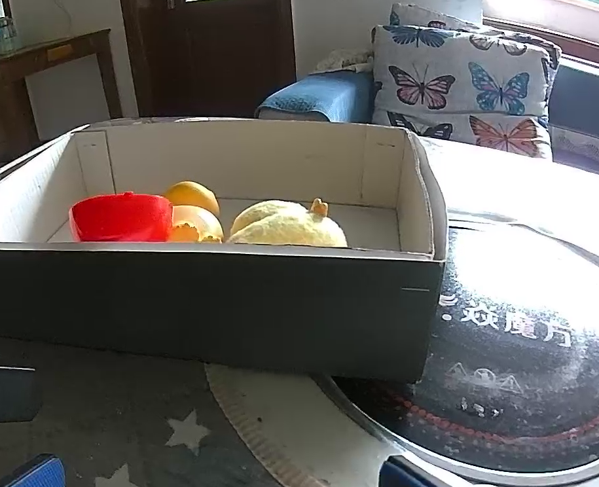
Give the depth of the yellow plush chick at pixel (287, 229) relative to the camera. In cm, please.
23.8 centimetres
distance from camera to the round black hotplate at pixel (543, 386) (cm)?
23.1 centimetres
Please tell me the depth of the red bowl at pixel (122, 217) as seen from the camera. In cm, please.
22.2 centimetres
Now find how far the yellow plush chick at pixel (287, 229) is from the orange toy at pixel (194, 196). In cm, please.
9.3 centimetres
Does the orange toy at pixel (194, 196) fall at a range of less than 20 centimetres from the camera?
no
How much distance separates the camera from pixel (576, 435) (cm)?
20.1 centimetres
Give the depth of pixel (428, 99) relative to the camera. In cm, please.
152.8 centimetres
